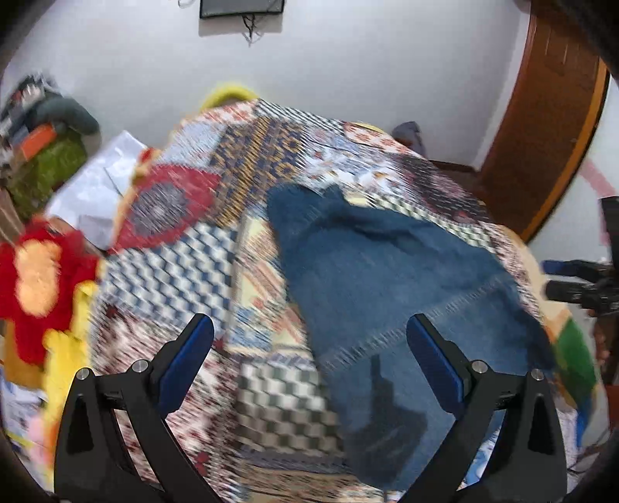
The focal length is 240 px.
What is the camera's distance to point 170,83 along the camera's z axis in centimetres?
87.9

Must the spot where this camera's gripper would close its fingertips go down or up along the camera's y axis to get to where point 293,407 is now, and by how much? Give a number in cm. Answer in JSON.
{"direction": "down", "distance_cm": 12.3}

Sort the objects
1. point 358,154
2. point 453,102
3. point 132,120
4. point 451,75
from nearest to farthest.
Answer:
1. point 358,154
2. point 132,120
3. point 451,75
4. point 453,102

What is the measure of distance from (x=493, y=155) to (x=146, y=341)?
8.185 feet

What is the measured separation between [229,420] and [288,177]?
1.330 ft

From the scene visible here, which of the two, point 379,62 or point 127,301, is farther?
point 379,62

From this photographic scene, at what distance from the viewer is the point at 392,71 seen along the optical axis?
1.11m

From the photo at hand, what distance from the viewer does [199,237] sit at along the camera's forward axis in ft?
0.99

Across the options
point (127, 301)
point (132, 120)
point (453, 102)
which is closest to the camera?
point (127, 301)

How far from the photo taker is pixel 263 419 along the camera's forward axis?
19.0cm

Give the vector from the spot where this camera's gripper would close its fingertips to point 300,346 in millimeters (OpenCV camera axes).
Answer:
(-10, 66, 102)

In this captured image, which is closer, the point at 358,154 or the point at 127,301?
the point at 127,301

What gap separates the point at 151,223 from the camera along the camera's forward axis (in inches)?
13.35

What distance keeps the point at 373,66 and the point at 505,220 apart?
5.246ft

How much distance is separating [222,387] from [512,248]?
21.77 inches

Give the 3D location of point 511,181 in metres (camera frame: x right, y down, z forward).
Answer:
(1.706, -0.578, 1.432)

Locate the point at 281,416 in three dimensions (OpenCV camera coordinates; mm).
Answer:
(-29, 166, 193)

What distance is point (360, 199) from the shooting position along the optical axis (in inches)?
13.49

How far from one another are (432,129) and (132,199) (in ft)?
6.24

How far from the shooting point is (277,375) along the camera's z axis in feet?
0.73

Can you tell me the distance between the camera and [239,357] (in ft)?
0.79

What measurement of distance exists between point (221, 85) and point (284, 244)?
1220 mm

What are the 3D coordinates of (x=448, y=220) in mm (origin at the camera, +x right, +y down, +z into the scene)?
(260, -54, 396)

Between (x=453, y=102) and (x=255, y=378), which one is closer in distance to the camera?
(x=255, y=378)

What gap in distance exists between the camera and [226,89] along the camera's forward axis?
1019mm

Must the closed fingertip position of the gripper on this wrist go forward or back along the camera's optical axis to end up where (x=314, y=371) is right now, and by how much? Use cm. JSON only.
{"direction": "forward", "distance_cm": 9.0}

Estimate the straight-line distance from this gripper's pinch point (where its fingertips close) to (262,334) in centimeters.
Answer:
15.4
